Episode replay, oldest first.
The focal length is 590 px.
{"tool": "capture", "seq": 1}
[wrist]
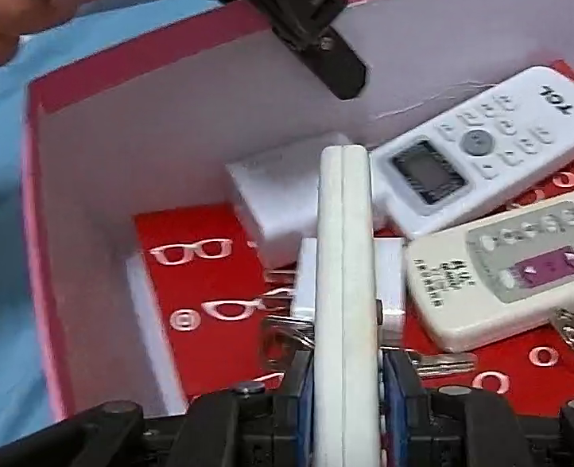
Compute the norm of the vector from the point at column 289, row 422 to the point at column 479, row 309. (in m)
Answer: 0.145 m
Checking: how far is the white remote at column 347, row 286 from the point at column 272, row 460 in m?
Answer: 0.056 m
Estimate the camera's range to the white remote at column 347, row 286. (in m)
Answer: 0.141 m
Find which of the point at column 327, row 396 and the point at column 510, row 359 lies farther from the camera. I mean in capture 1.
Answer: the point at column 510, row 359
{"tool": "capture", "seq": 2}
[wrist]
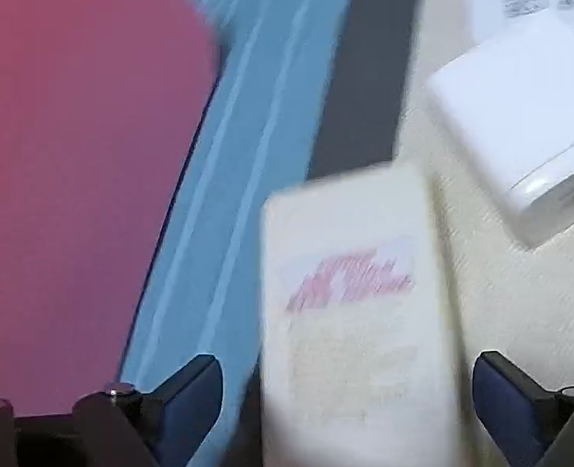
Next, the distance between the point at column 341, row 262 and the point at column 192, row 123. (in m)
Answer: 0.115 m
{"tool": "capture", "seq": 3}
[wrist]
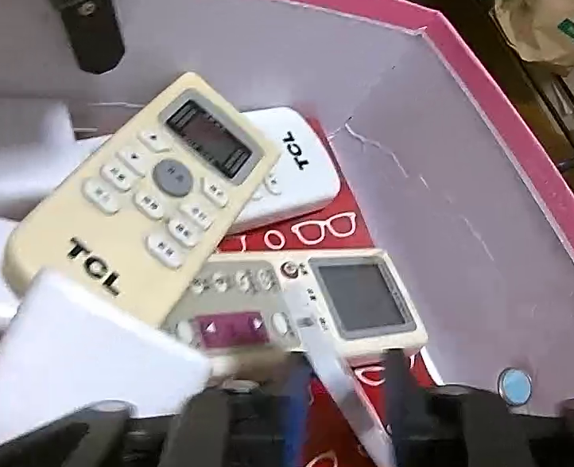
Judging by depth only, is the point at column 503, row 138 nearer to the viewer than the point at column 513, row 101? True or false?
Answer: true
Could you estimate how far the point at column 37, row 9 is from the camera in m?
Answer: 0.185 m
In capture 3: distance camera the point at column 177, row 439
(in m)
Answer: 0.081 m
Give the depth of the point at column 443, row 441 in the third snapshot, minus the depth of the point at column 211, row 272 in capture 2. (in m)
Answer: -0.111 m
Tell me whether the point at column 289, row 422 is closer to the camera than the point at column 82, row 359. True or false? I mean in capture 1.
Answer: true
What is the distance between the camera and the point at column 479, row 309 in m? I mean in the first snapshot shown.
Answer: 0.221 m
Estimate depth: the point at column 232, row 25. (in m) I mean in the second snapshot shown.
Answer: 0.260 m
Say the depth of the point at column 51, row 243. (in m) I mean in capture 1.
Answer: 0.166 m
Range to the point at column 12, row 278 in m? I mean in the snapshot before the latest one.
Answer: 0.170 m
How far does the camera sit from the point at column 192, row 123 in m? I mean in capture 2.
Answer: 0.237 m
